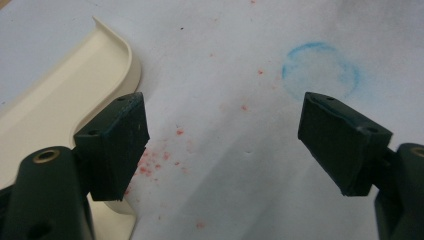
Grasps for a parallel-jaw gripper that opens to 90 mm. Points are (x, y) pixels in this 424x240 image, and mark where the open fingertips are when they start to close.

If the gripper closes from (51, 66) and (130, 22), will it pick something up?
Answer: Yes

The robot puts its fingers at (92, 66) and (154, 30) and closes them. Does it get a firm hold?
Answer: Yes

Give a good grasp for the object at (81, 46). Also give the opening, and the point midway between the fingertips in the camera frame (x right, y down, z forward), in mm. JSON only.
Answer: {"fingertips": [[111, 63], [144, 42]], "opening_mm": 34, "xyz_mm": [-71, -57, 184]}

